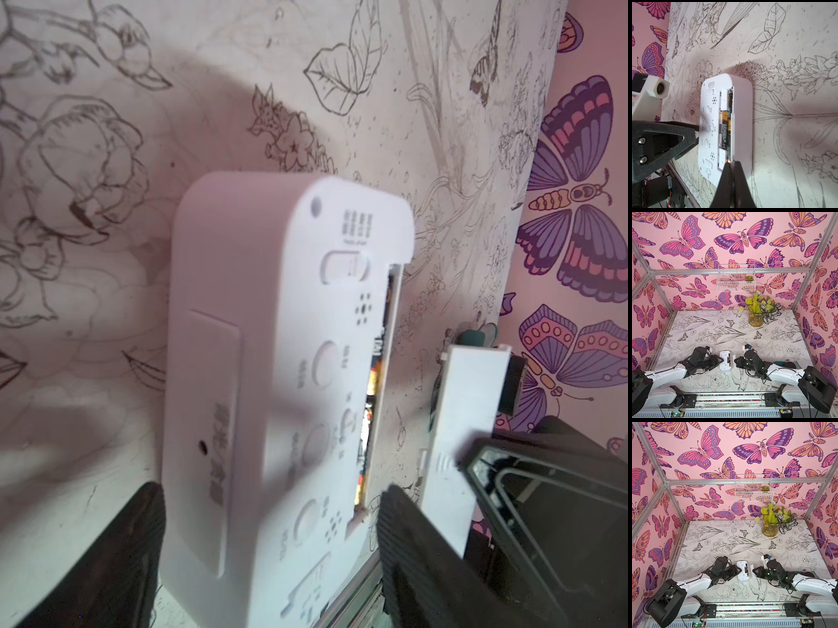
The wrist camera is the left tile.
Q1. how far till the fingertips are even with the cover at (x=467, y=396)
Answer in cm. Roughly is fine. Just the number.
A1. 5

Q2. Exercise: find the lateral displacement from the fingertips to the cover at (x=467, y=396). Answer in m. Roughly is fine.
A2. 0.08 to the right

